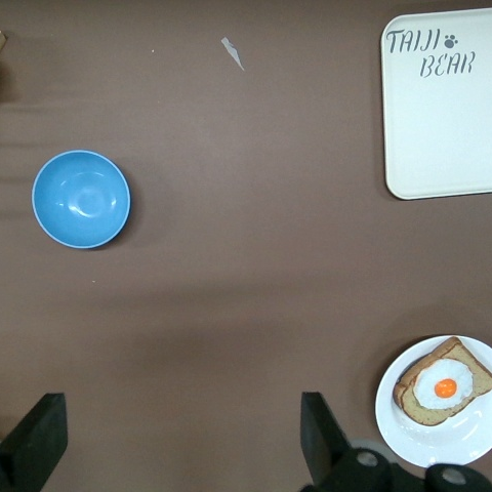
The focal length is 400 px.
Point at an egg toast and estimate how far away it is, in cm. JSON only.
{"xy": [451, 349], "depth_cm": 59.3}
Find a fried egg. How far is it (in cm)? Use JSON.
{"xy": [445, 383], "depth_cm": 60.2}
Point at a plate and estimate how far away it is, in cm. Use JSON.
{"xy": [465, 436], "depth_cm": 64.3}
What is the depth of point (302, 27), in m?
0.577
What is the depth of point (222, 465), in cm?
65.5
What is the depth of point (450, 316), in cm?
63.6
